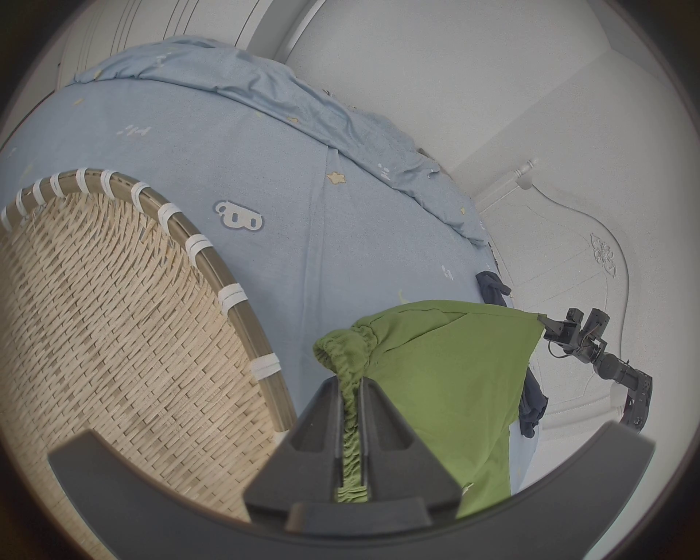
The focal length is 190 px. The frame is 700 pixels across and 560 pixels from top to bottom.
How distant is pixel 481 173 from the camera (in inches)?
45.43

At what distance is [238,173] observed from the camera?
18.6cm

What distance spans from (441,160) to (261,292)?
1772 mm

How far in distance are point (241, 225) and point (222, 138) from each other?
0.165 meters

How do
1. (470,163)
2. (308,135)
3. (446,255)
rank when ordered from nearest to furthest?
(308,135)
(446,255)
(470,163)

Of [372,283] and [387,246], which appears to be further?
[387,246]

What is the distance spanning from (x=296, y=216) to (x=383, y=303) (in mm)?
147

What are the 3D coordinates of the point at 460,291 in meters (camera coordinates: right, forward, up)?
(0.256, 0.399, -0.025)

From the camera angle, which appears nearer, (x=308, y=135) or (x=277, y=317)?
(x=277, y=317)

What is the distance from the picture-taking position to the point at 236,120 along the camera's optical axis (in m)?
0.225

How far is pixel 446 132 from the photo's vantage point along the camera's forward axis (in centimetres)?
111.5

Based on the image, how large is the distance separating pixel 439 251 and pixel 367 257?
26.3 cm

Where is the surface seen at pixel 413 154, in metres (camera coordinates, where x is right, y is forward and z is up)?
(0.199, 0.508, 0.393)

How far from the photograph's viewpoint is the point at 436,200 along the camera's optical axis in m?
0.516

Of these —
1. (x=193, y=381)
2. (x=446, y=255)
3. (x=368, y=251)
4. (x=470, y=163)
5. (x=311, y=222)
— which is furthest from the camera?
(x=470, y=163)

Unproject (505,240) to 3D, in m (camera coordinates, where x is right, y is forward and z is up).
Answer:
(0.907, 0.898, 0.236)

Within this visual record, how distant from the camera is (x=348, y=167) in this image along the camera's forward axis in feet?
1.147

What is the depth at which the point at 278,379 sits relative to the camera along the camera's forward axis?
60 millimetres

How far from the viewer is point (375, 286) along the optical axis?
0.235 meters

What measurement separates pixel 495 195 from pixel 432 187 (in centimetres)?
88.5

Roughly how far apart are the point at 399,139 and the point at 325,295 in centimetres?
63.1

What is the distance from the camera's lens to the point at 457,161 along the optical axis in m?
1.328

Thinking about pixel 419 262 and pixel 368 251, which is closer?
pixel 368 251
